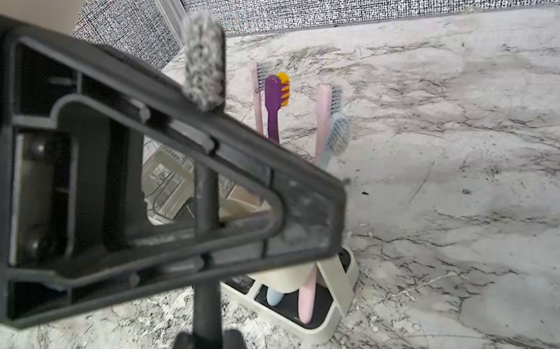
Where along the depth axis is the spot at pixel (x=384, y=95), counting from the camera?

about 0.506 metres

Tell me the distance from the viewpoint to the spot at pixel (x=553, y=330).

about 0.286 metres

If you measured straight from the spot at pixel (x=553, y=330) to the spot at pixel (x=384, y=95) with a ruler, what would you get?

about 0.298 metres

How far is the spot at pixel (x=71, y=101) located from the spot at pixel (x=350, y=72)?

about 0.534 metres

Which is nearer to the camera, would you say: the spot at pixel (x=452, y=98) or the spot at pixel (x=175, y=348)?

the spot at pixel (x=175, y=348)

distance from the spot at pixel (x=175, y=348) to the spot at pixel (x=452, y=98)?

about 0.453 metres

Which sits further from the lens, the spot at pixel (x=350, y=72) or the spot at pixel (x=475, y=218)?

the spot at pixel (x=350, y=72)

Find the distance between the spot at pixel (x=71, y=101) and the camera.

about 0.075 metres

